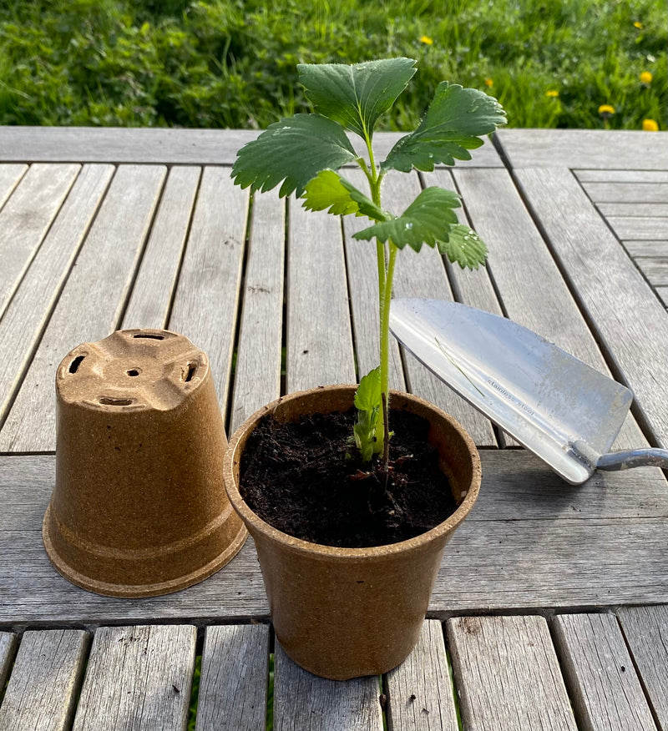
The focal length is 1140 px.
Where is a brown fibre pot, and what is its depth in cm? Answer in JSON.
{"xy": [354, 581], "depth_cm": 52.9}
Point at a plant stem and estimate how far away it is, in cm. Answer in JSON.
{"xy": [382, 302], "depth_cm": 52.8}
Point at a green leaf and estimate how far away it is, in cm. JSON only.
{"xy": [292, 154], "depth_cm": 49.2}
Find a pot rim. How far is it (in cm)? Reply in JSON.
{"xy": [336, 549], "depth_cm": 51.9}
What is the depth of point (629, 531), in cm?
65.9
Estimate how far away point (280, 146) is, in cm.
49.5
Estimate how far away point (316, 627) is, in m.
0.557
